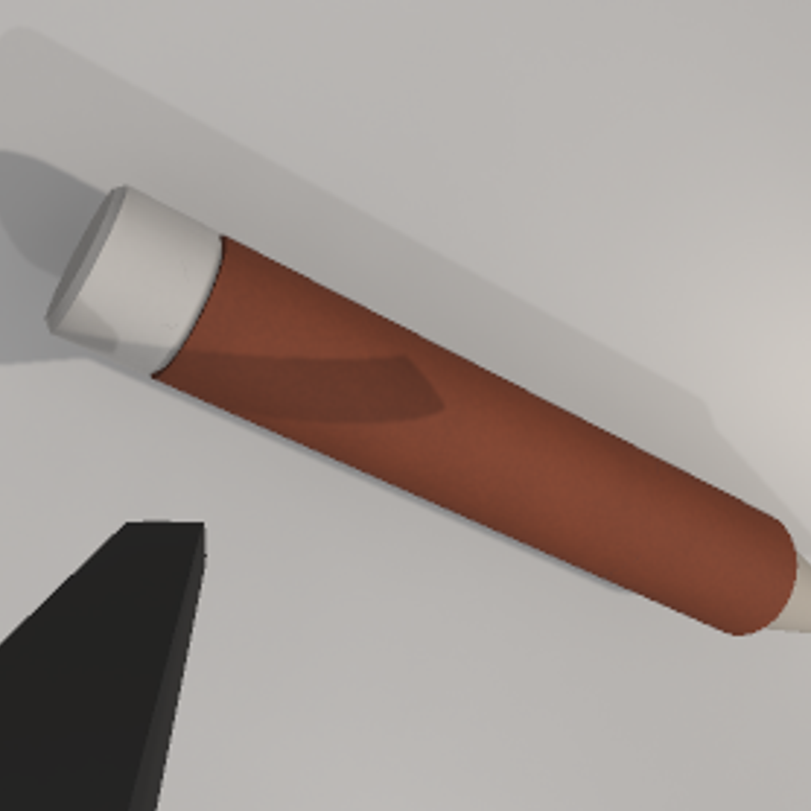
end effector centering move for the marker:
Left by 9 millimetres and up by 1 millimetre
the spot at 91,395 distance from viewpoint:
115 millimetres
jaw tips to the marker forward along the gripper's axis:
19 millimetres
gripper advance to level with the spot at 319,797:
18 millimetres
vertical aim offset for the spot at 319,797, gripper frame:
Down by 56 millimetres
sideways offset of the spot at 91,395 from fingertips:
Left by 49 millimetres
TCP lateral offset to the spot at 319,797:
Left by 22 millimetres
